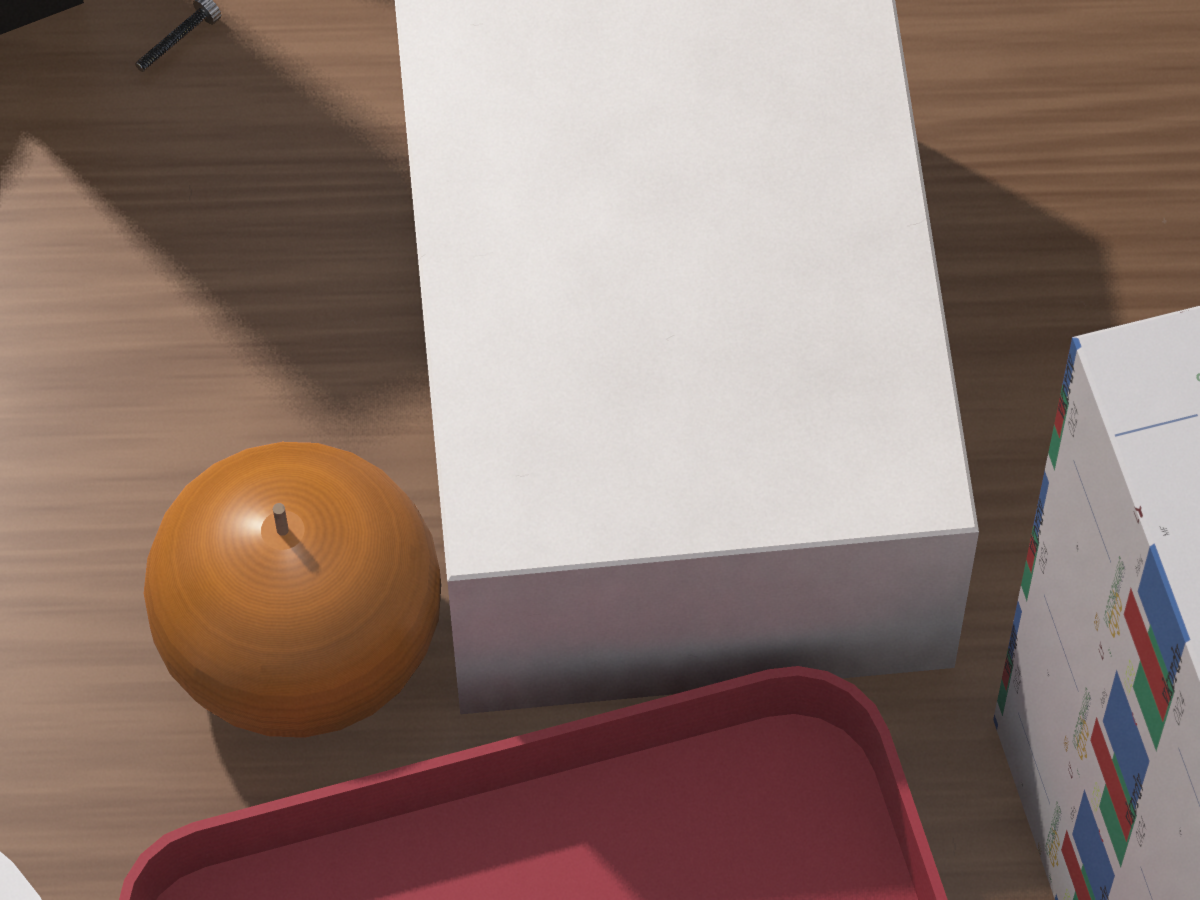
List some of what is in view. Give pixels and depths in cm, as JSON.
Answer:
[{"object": "box", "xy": [681, 345], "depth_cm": 82.8}]

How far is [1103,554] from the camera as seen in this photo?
2.382 feet

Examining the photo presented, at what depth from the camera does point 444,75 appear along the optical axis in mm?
858

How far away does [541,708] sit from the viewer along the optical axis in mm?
867

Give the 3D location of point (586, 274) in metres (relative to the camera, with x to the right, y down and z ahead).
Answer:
(-0.003, -0.037, 0.835)

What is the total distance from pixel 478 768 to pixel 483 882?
2.5cm

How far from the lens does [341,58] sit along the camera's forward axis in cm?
94.2

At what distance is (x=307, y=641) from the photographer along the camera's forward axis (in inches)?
32.27

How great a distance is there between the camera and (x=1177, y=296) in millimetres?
912

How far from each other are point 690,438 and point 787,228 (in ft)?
0.176

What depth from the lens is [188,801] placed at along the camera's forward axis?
2.814ft

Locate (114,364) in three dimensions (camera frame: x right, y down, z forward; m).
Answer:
(-0.110, -0.019, 0.906)

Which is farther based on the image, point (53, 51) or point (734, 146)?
point (53, 51)

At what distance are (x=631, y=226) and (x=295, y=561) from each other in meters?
0.100

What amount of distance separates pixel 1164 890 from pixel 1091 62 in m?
0.262

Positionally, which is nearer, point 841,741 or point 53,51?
point 841,741

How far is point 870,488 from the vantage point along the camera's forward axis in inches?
31.99
